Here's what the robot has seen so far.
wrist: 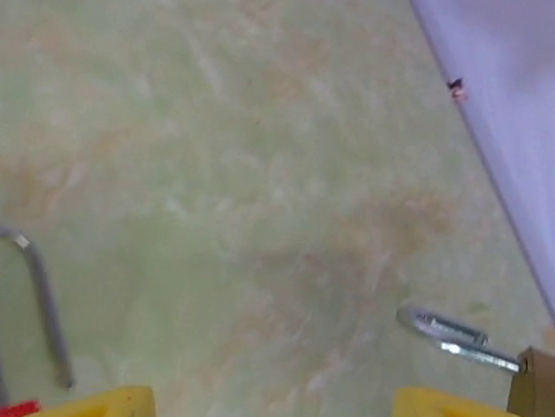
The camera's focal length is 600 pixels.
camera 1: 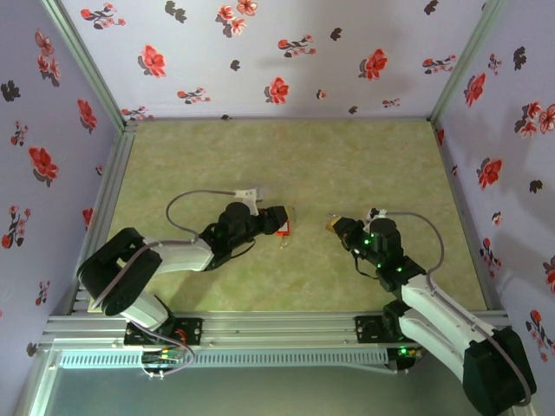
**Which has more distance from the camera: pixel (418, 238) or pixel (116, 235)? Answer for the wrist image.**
Pixel (418, 238).

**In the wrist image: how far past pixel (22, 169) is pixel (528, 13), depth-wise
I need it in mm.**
Approximately 431 millimeters.

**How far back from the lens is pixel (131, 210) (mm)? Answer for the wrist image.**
Approximately 250 millimeters.

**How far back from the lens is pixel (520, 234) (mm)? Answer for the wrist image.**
Approximately 659 millimeters.

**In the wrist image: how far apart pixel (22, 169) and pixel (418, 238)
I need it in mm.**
Approximately 304 millimeters.

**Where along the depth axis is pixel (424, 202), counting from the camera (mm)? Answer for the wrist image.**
Approximately 481 millimeters.

